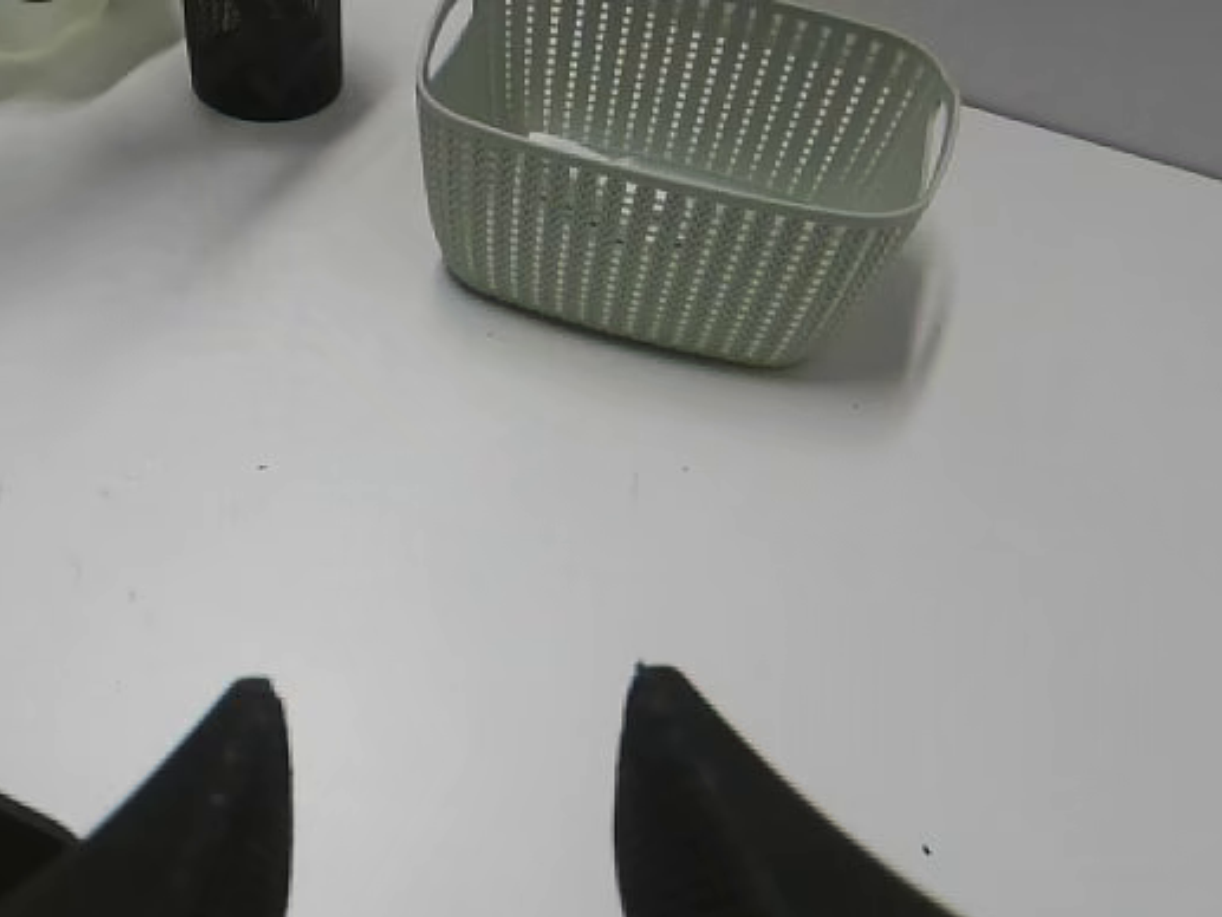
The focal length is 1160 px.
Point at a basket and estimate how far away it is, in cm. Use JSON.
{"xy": [755, 152], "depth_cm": 55.5}
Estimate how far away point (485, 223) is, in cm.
47.0
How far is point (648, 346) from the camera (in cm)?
49.9
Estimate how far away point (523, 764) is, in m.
0.371
